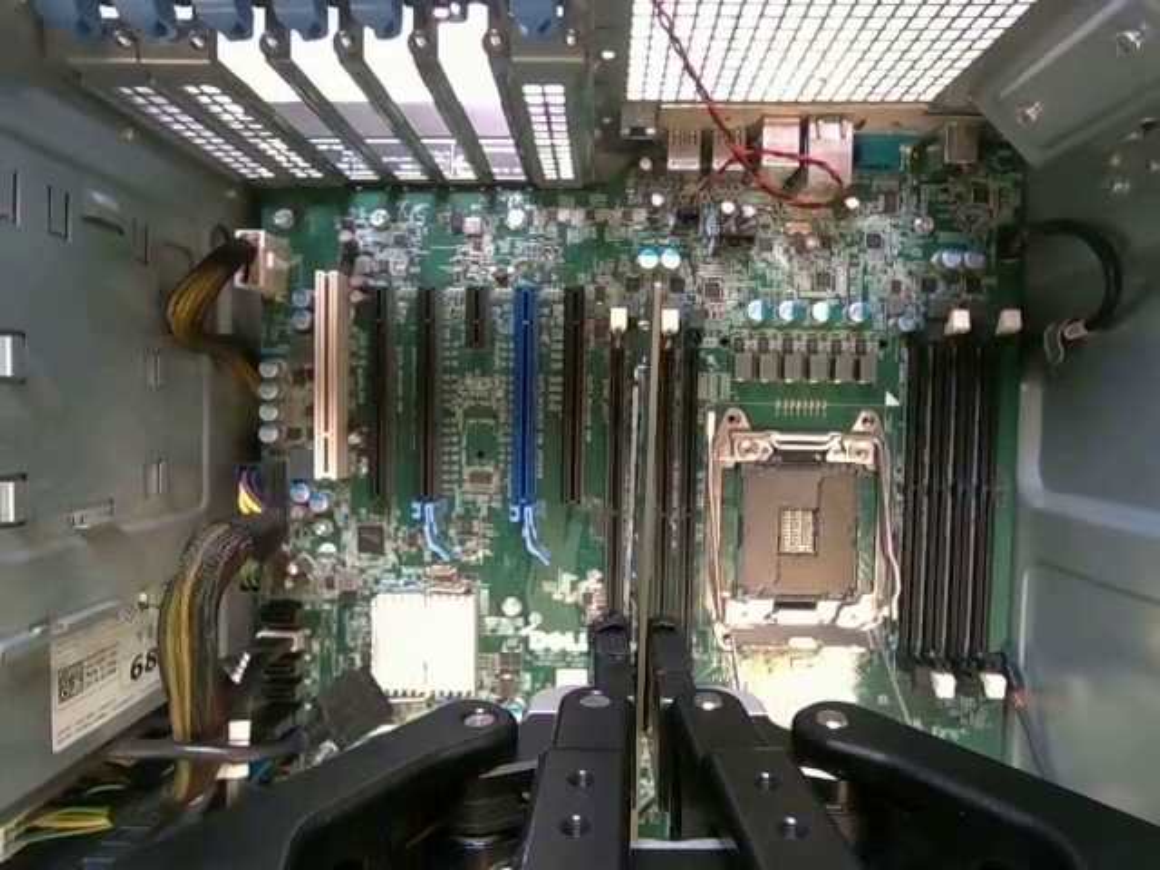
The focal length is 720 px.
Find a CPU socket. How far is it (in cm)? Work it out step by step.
Position in the image: (796, 526)
Edges: (795, 432), (795, 624)
Size in pixels = 624 − 432 = 192 px
Real size ≈ 8.1 cm
Distance from the camera = focal length × real size ÷ size in pixels = 720 × 8.1 ÷ 192 = 30.4 cm
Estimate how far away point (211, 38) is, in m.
0.19
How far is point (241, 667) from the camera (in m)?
0.31
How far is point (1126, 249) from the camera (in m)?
0.24
